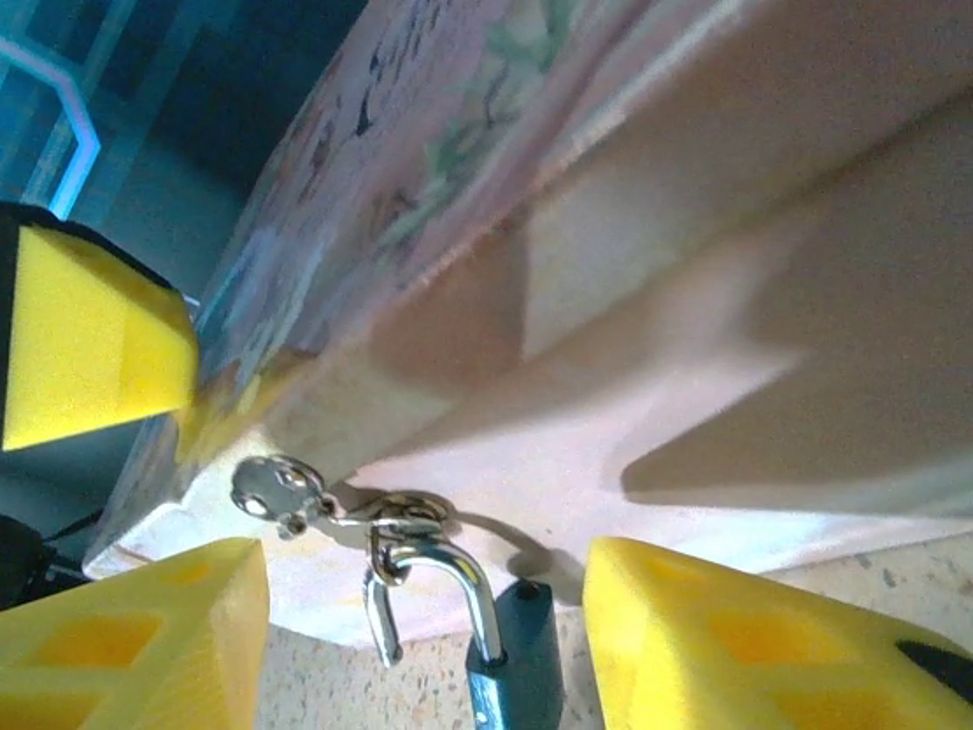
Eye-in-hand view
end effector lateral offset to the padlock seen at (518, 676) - Right by 0.6 in.
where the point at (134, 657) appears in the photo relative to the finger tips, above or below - Below.
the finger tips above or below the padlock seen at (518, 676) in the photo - Above.
